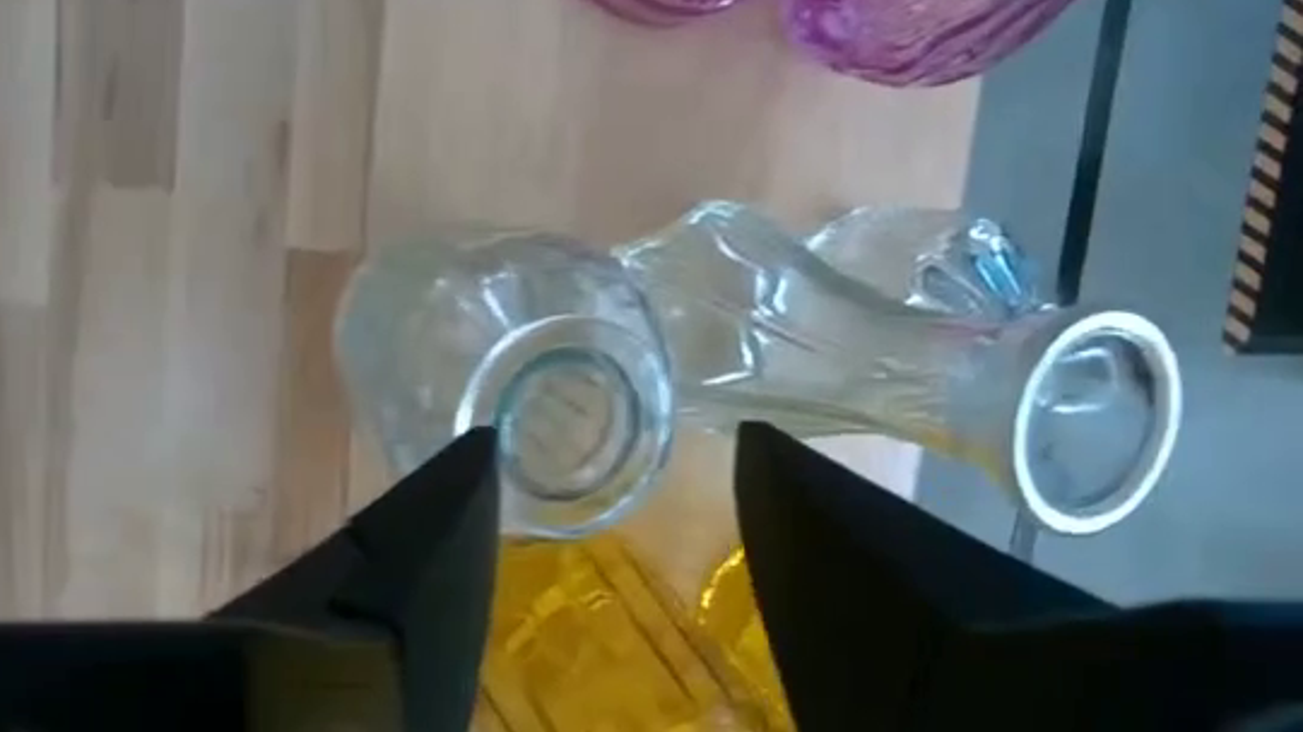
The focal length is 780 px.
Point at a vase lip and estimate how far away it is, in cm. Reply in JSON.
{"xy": [1080, 323], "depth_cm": 11.6}
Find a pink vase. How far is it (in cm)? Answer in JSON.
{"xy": [921, 6], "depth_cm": 18.6}
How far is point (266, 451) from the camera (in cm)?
34.2
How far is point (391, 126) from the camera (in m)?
0.200
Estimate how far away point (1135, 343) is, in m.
0.118
